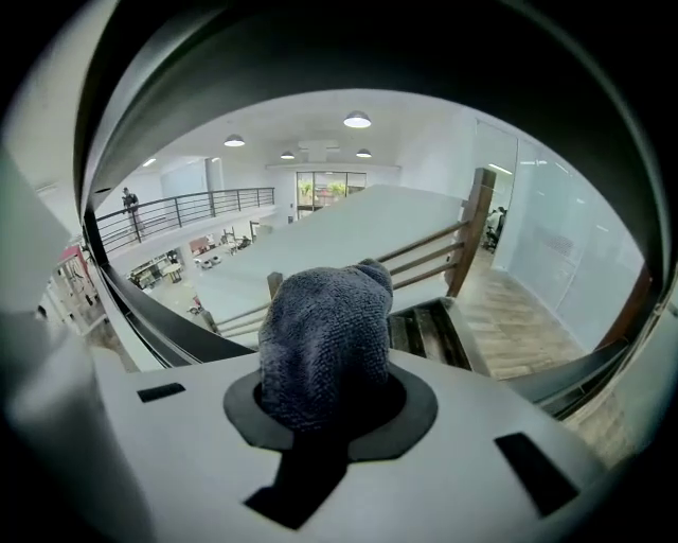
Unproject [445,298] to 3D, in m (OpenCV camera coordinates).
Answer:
(1.070, 0.303, 1.411)

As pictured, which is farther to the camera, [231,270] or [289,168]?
[289,168]

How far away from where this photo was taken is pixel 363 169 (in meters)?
5.722

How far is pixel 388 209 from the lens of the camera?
4.292 feet

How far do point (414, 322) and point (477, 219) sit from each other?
109.4 centimetres

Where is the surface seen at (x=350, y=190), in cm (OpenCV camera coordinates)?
(49.8, -333.4, 642.9)

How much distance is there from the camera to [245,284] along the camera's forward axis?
2.125m

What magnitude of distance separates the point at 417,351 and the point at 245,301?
2417mm

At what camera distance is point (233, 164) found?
4.538 meters

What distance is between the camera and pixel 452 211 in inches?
46.08

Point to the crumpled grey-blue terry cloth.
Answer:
(324, 340)

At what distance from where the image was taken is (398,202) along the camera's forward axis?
1261 mm

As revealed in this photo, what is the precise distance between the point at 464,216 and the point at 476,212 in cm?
12.2

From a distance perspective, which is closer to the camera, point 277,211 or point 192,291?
point 192,291

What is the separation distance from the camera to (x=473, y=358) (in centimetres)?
80.6

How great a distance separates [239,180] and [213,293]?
4.858m

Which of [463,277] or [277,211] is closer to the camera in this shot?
[463,277]

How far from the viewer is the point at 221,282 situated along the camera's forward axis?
2280 millimetres
